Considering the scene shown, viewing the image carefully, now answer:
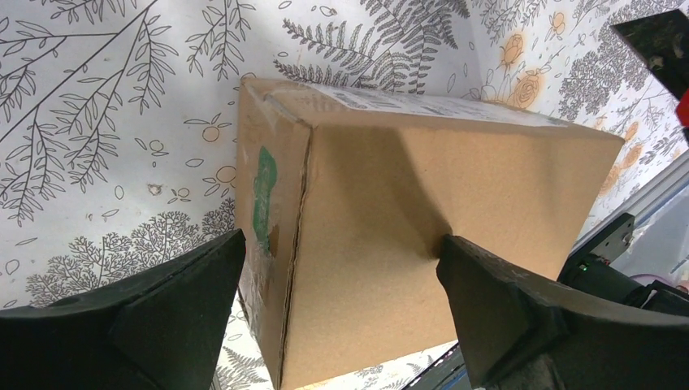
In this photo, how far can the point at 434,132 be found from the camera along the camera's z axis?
0.398ft

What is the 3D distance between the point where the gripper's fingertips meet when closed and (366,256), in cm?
2.1

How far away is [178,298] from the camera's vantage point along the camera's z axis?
0.093m

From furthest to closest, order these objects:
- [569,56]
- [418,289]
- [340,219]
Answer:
[569,56], [418,289], [340,219]

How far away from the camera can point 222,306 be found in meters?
0.126

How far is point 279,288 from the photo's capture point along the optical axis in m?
0.130

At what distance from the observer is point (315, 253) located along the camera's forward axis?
0.120 m

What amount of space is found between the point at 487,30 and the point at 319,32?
11.9 centimetres

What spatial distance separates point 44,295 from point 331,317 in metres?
0.157

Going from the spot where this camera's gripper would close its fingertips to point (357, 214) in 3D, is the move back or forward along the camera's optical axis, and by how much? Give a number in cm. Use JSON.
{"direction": "back", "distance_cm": 2.8}

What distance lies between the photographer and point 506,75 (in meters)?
0.254

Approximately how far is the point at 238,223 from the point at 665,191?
56.4 cm

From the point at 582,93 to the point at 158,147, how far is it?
1.091 feet

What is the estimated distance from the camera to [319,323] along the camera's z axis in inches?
5.30

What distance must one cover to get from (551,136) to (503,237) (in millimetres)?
50

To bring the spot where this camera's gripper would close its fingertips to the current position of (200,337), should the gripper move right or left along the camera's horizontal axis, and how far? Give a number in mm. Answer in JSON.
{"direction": "left", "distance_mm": 43}

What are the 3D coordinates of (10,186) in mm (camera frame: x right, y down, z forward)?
(-149, -5, 154)

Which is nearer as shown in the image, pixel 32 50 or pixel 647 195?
pixel 32 50

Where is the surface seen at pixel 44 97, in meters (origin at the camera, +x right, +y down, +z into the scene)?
(-0.127, -0.043, 0.145)

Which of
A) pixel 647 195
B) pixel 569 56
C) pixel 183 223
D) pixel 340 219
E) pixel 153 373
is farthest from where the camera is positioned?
pixel 647 195

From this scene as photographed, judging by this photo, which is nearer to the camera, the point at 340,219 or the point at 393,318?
the point at 340,219

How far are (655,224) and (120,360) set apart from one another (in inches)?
25.80

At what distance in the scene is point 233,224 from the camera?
210mm

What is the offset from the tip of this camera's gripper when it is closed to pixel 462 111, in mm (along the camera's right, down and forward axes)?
(57, -60, 16)

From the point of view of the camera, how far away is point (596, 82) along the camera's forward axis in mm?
304

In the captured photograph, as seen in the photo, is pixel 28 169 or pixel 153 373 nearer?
pixel 153 373

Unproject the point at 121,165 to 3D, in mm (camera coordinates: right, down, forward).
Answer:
(-110, -16, 169)
